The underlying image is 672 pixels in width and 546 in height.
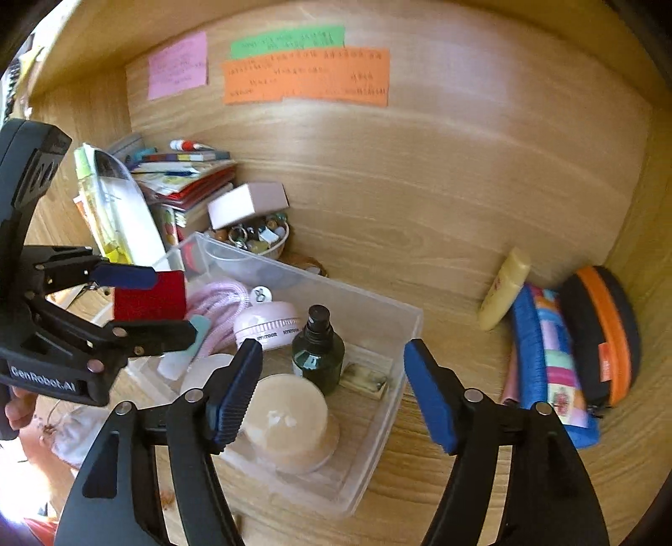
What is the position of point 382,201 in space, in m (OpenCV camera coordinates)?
(0.058, -0.089, 0.283)

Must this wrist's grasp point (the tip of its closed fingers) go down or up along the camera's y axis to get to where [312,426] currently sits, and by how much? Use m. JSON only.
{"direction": "down", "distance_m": 0.048}

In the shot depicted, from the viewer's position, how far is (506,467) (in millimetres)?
149

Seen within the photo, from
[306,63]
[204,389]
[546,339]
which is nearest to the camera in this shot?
[204,389]

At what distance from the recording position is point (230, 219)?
277mm

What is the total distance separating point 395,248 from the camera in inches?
12.30

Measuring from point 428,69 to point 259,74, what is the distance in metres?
0.19

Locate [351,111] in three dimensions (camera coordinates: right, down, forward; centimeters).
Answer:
(2.0, -17.5, 23.0)

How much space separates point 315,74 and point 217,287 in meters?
0.26

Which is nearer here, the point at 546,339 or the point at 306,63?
the point at 546,339

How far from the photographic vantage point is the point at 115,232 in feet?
0.96

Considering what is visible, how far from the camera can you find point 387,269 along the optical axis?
334 mm

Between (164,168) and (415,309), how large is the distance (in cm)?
33.2

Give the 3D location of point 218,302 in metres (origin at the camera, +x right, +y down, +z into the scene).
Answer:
(-0.123, 0.025, 0.260)

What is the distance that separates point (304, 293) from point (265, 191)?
0.13m

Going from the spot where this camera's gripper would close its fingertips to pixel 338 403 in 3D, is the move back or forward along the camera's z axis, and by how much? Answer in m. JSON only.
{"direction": "forward", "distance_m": 0.082}

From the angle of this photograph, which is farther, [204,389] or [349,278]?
[349,278]

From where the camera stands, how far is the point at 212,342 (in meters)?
0.22

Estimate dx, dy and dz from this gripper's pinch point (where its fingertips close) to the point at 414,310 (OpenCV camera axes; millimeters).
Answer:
(65, -12, 70)

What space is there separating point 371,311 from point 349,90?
0.22m

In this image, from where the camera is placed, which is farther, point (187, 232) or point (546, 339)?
point (187, 232)

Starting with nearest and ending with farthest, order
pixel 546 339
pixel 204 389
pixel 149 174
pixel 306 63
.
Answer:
pixel 204 389
pixel 546 339
pixel 306 63
pixel 149 174

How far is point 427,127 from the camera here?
0.699 feet

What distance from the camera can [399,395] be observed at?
14.6 centimetres

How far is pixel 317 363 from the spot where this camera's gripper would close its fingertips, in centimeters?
5.9

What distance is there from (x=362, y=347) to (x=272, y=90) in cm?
30.4

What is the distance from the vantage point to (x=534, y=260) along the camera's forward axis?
24.4cm
